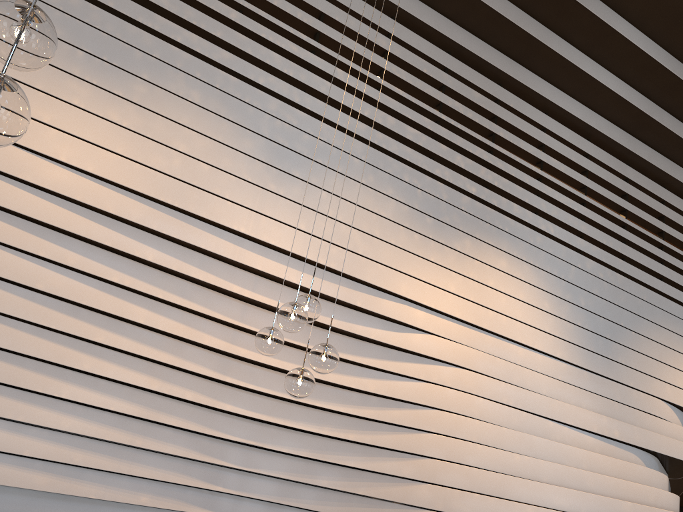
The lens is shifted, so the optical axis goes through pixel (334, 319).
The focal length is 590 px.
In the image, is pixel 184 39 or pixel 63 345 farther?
pixel 184 39

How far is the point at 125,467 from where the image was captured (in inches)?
149

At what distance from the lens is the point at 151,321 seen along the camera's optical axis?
3.67m

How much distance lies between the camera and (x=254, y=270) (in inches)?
155

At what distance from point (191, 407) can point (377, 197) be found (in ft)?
6.65

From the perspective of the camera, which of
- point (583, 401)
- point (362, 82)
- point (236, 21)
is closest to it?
point (236, 21)

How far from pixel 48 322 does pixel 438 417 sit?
8.90 feet

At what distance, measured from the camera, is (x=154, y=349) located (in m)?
3.73

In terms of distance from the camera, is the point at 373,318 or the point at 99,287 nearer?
the point at 99,287

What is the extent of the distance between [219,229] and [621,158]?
4440 millimetres

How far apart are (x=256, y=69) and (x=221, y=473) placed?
9.38 feet

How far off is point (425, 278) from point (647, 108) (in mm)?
3072

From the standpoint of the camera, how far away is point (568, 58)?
5.17m

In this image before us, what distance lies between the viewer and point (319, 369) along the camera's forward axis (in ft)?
10.3

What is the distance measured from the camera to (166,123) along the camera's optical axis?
145 inches

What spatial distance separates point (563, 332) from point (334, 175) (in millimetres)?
2463

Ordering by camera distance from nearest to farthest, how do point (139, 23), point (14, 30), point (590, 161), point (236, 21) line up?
point (14, 30) < point (139, 23) < point (236, 21) < point (590, 161)

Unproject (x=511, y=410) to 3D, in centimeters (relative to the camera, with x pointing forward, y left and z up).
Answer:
(467, -141, -72)

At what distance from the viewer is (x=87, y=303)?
3.47 meters

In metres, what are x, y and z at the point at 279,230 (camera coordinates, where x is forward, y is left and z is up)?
(3.94, 0.37, 0.60)

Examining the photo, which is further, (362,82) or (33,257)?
(362,82)

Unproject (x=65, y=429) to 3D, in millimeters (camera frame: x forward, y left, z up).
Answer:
(3500, 1601, -655)

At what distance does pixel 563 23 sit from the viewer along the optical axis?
5033 mm
